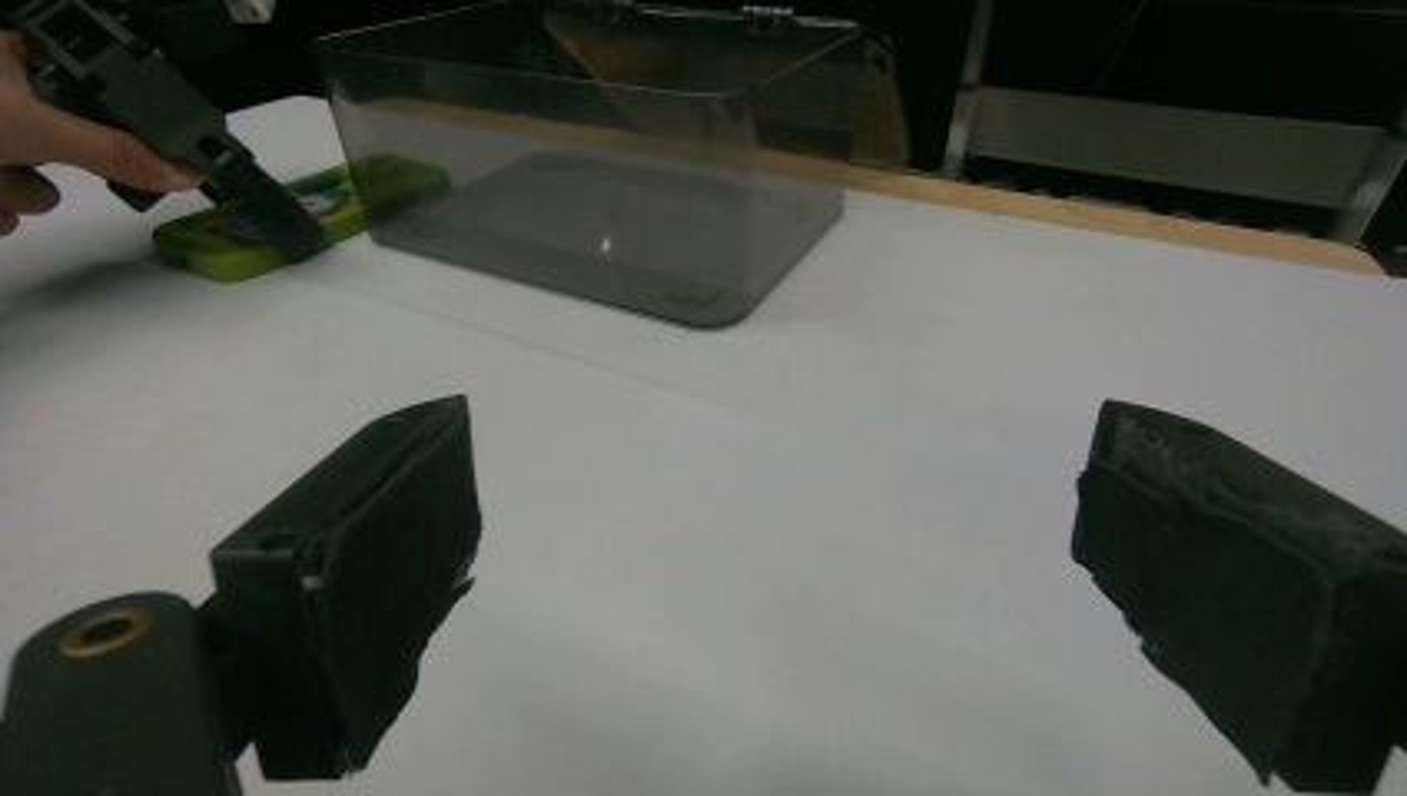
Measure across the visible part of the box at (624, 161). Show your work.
Physical size ≈ 23.7 cm
Opposite edges: (345, 149), (829, 171)
Apparent size = sqrt((829 - 345)^2 + (171 - 149)^2) = 484 px
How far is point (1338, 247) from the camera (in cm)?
39.7
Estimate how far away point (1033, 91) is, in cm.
153.4
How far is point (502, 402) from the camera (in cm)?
27.1
